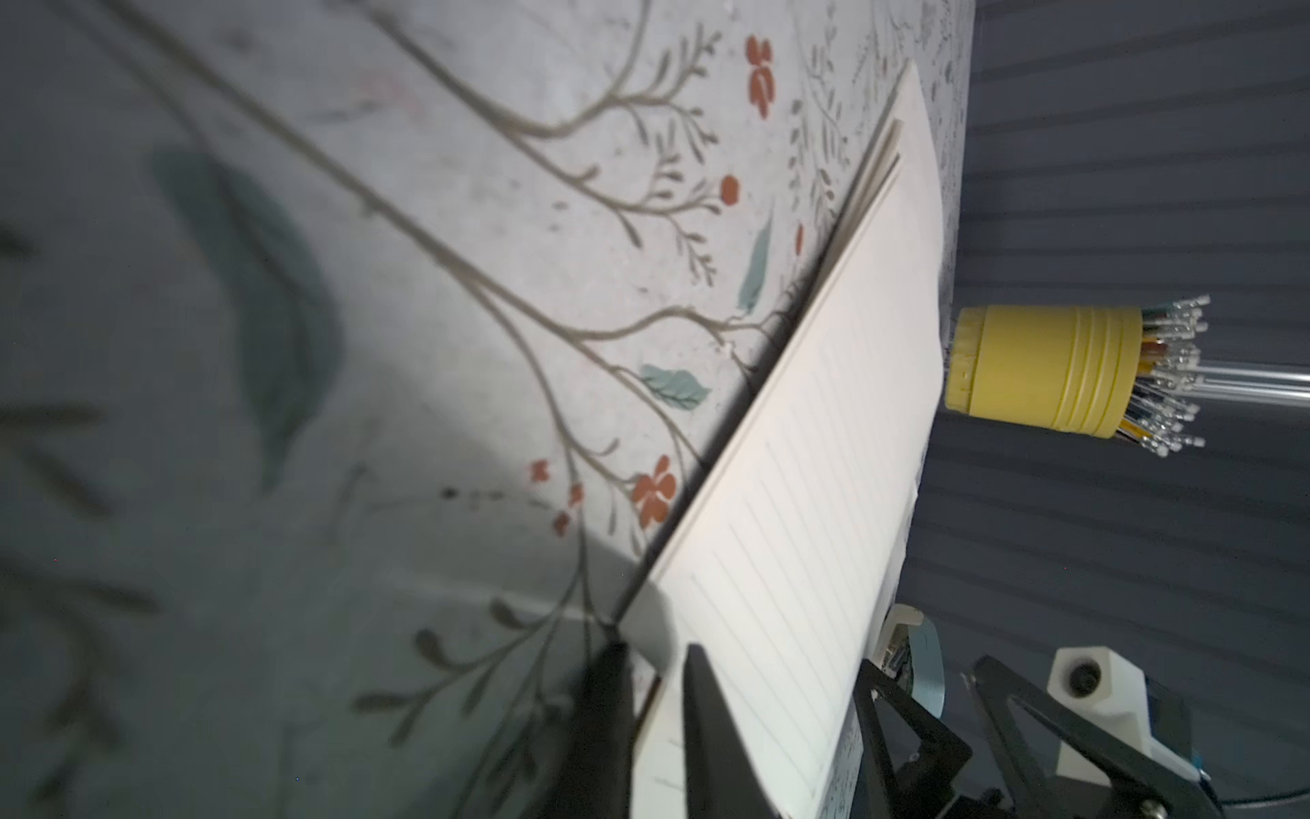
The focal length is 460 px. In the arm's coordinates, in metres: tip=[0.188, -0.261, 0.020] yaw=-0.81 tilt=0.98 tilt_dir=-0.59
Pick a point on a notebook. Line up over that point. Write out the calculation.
Notebook: pixel (771, 570)
Going straight down, the gripper lands at: (643, 662)
Error right in the image ≈ 0.050 m
Error up in the image ≈ -0.003 m
Image right, in the arm's axes = (cos(yaw), sin(yaw)) = (cos(-0.81), sin(-0.81)) = (0.689, -0.724)
Image up, in the arm's axes = (-sin(yaw), cos(yaw)) = (0.724, 0.689)
Move = error right × image right + error up × image up = 0.050 × (0.689, -0.724) + (-0.003) × (0.724, 0.689) = (0.032, -0.038) m
Target = tip + move = (0.188, -0.261) + (0.032, -0.038) = (0.220, -0.299) m
Distance to move = √(0.032² + (-0.038)²) = 0.050 m
Lined up before the move (within 0.02 m)? 0.050 ≥ 0.02, so no
